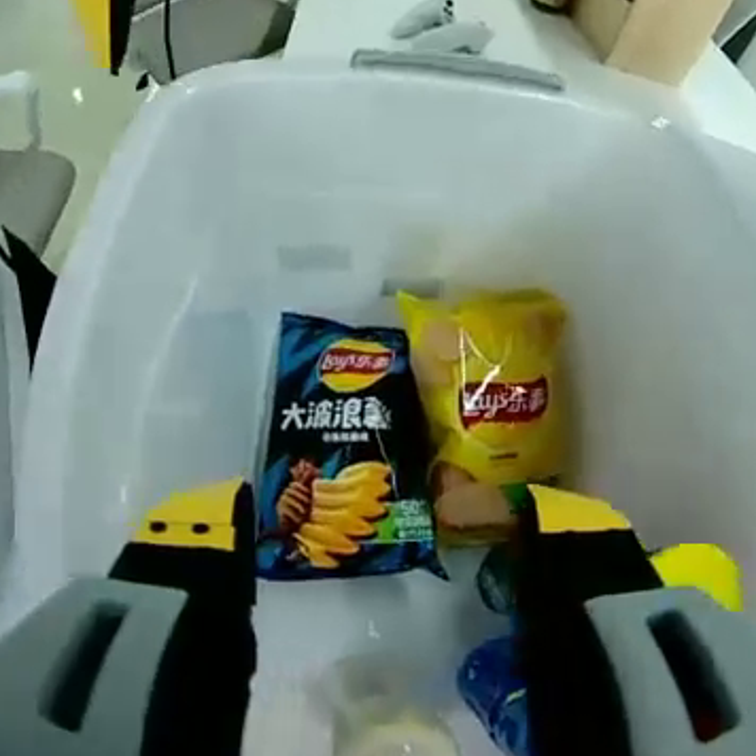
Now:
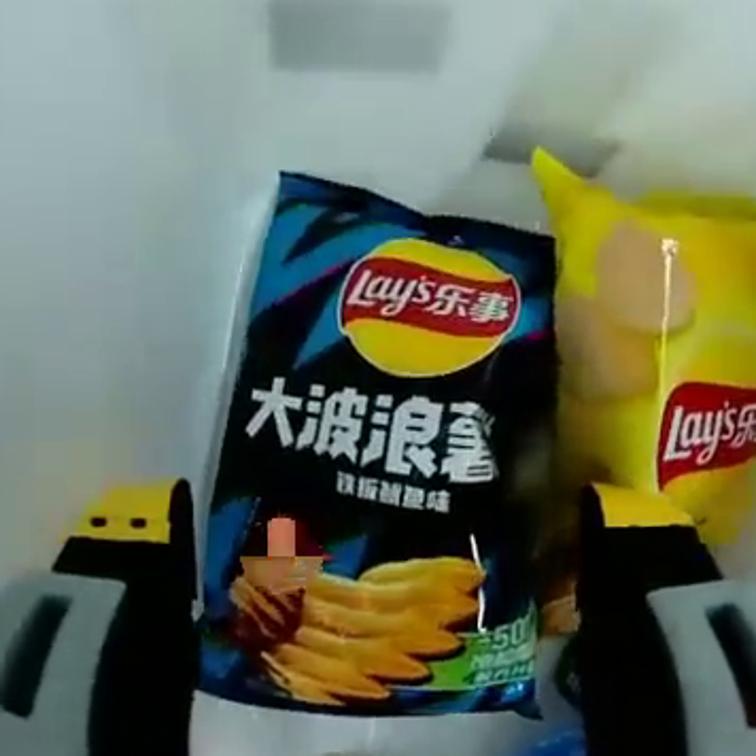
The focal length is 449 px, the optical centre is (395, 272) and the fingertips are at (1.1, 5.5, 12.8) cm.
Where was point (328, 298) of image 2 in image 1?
[312, 367]
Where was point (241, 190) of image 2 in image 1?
[264, 321]
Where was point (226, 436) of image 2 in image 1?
[270, 430]
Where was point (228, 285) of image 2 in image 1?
[264, 361]
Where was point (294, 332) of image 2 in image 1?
[299, 384]
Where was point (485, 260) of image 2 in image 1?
[378, 343]
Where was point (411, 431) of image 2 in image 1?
[351, 411]
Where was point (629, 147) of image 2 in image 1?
[446, 279]
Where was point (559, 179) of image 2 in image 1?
[409, 303]
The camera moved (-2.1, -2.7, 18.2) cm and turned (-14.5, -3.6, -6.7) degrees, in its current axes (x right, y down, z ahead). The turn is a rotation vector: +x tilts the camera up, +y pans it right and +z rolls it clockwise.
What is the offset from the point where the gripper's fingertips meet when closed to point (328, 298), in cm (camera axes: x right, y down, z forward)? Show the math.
In image 1: (312, 367)
Lens distortion: too large to triangulate
Depth ≈ 13.9 cm
Right of the camera = (x − centre x) × depth / focal length = (328 − 395) × 13.9 / 449 = -2.1 cm
Down from the camera = (y − centre y) × depth / focal length = (298 − 272) × 13.9 / 449 = 0.8 cm
Offset = (right, down, depth) − fingertips = (-2.1, 0.8, 13.9) − (1.1, 5.5, 12.8) = (-3.2, -4.7, 1.1) cm
Between the fingers? no
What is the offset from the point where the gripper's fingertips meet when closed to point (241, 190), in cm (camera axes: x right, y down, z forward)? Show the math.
In image 1: (264, 321)
Lens distortion: small
Without the rotation = (264, 321) rotated by (14.5, 3.6, 6.7) degrees = (295, 193)
Parallax in x = 295 − 241 = 54 px
Pixels from centre = 295 − 395 = -100 px
Depth = (focal length × move right − pixels from centre × move ahead) / parallax = (449 × (-2.1) − (-100) × 18.2) / 54 = (-942.9 − (-1820)) / 54 = 877.1 / 54 = 16.2 cm
Right of the camera ≈ -5.9 cm
Down from the camera ≈ -3.1 cm
Offset = (right, down, depth) − fingertips = (-5.9, -3.1, 16.2) − (1.1, 5.5, 12.8) = (-7.0, -8.6, 3.4) cm
Between the fingers? no
